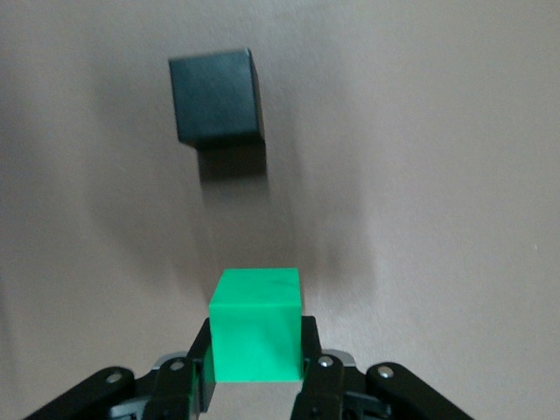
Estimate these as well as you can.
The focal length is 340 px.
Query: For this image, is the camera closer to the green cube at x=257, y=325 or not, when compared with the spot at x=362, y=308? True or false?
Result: true
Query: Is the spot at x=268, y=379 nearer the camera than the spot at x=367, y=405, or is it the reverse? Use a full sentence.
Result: Of the spot at x=268, y=379 and the spot at x=367, y=405, the shallower in depth is the spot at x=367, y=405.
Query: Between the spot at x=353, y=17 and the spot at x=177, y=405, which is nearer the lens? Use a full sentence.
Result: Of the spot at x=177, y=405 and the spot at x=353, y=17, the lower depth value goes to the spot at x=177, y=405.
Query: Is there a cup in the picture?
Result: No, there isn't one.
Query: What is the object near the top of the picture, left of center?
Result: It is a dark, nearly black cube.
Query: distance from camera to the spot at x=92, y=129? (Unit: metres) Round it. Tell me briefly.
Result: The camera depth at the spot at x=92, y=129 is 0.17 meters.
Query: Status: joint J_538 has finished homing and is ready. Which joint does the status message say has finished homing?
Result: The joint that finished homing is J_538.
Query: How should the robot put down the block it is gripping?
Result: Lower it until it rests flat on the surface, then open the fingers slowly.
